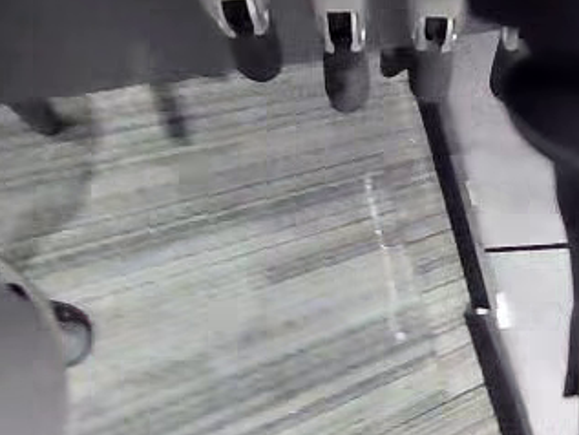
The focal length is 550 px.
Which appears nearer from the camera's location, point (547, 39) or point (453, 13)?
point (547, 39)

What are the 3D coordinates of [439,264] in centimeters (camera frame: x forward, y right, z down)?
(79.6, 22.0, 7.0)

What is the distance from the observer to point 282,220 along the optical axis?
75.6 centimetres

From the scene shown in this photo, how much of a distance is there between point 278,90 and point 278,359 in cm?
35.8

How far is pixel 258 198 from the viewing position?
29.72 inches

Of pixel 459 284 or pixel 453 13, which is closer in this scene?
pixel 453 13

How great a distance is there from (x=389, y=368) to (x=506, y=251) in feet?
0.772

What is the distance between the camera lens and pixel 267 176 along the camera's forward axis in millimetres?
759

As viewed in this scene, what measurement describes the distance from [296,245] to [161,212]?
176mm

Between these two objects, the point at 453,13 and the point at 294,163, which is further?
the point at 294,163

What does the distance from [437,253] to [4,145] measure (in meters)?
0.548

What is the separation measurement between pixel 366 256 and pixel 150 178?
0.982 ft

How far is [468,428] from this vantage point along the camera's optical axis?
808 mm

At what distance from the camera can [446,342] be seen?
80.0cm

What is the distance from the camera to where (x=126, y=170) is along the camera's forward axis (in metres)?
0.703

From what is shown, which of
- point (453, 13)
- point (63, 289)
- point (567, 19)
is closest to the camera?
point (567, 19)

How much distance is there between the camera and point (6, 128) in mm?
672

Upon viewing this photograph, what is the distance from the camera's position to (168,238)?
71.6 centimetres

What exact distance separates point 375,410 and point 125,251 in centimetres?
39.5

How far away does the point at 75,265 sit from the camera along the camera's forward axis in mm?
690

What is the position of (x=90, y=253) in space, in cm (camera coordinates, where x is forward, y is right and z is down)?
(69.6, -22.0, 3.8)

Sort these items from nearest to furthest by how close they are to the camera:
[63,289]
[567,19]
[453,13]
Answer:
[567,19], [453,13], [63,289]

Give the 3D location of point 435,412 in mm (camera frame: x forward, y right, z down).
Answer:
(803, 213, 282)
